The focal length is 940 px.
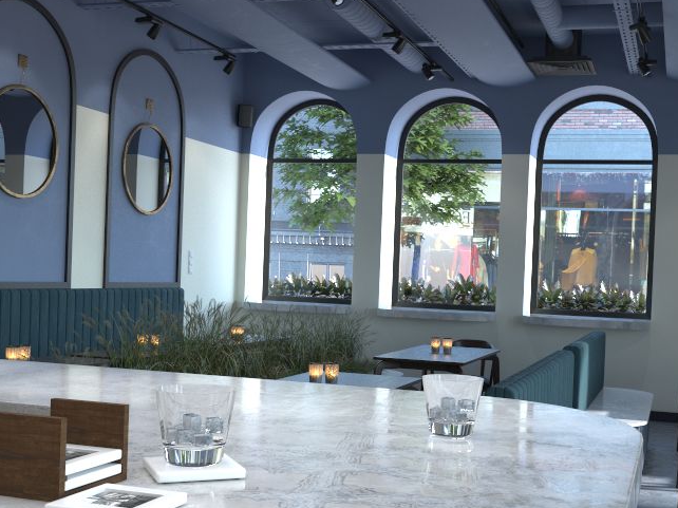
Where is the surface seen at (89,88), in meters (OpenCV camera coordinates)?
(-2.11, -1.40, 8.16)

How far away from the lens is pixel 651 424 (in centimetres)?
898

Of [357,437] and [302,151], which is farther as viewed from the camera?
[302,151]

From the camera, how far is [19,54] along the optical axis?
7329 mm

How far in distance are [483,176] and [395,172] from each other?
3.29ft

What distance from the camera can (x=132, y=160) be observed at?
345 inches

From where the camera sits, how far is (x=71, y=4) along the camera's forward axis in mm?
7918

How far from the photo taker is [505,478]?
4.28ft

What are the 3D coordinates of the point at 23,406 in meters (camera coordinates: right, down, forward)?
(-0.62, 0.30, 1.89)

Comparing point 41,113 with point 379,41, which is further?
point 379,41

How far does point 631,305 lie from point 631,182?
4.32 feet

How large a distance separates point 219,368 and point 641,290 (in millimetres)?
5596

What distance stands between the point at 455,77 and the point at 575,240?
7.11 feet

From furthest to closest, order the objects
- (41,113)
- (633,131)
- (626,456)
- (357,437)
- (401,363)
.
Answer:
(633,131) → (41,113) → (401,363) → (357,437) → (626,456)

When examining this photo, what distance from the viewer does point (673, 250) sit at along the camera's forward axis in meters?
9.18

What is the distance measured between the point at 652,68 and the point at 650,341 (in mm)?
2753

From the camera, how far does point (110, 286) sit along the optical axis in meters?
8.47

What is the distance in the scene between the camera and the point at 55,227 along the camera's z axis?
778 cm

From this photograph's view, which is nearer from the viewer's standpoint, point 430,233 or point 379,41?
point 379,41

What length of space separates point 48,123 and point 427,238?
14.8ft

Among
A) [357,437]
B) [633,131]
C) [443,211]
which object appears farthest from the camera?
[443,211]

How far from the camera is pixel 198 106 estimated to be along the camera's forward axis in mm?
9911

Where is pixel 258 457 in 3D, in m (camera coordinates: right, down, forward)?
(-0.12, 0.31, 1.41)
